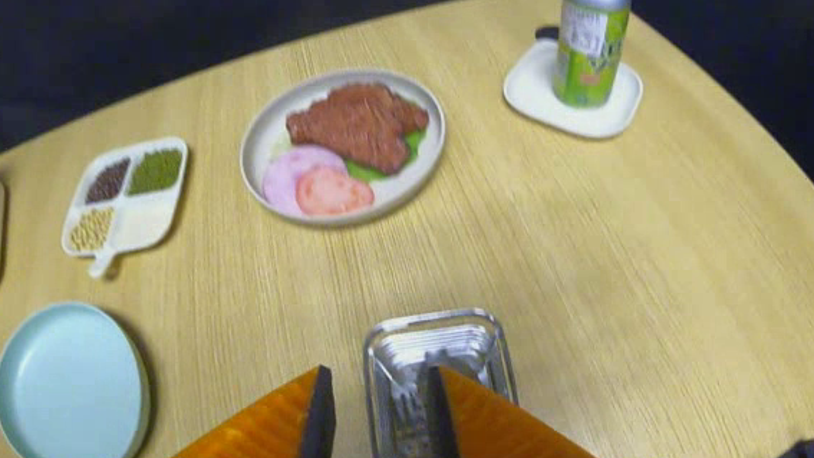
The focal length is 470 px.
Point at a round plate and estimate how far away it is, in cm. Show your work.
Pixel: (264, 139)
Endpoints: (243, 173), (445, 122)
Size in the image = √((445 − 243)² + (173 − 122)²) = 208 px
Actual size ≈ 20.8 cm
Distance = focal length × actual size ÷ size in the image = 470 × 20.8 ÷ 208 = 47.0 cm
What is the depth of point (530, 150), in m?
0.424
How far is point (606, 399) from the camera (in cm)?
26.3
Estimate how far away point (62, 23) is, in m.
0.576
